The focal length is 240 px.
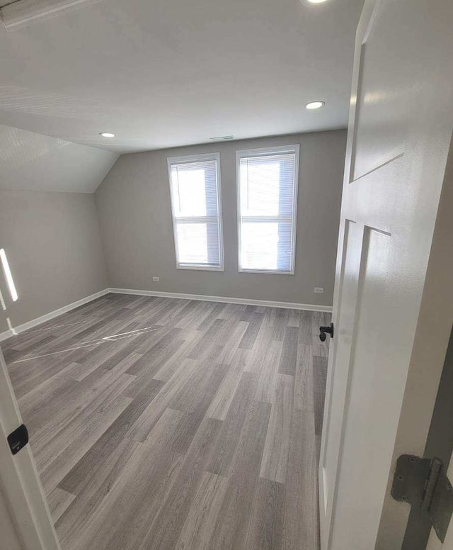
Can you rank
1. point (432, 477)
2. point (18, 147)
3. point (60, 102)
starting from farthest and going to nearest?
point (18, 147)
point (60, 102)
point (432, 477)

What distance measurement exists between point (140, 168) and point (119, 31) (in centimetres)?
285

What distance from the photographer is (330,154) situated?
301 cm

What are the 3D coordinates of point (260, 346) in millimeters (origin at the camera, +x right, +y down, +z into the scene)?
(387, 811, 2697)

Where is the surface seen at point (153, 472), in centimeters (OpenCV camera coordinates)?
(-44, 118, 143)

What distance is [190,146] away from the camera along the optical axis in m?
3.51

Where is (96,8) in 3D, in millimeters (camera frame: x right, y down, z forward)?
(-566, -1159, 1042)

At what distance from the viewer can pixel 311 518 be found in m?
1.21

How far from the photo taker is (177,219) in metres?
3.89

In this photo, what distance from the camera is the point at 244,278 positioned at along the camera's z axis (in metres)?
3.79

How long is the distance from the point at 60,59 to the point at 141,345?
251 centimetres

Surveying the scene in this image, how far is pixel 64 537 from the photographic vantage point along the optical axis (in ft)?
3.81

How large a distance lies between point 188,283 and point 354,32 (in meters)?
3.46

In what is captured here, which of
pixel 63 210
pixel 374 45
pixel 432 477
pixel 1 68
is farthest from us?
pixel 63 210

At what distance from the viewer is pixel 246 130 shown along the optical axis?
2.84m

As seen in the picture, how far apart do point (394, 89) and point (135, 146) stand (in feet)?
12.1

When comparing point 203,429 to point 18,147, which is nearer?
point 203,429

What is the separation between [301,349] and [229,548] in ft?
5.81

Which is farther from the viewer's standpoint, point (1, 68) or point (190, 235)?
point (190, 235)

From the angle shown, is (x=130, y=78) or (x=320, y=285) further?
(x=320, y=285)

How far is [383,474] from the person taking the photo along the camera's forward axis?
37cm

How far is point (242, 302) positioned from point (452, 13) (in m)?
3.73

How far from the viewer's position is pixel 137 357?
2.57 meters
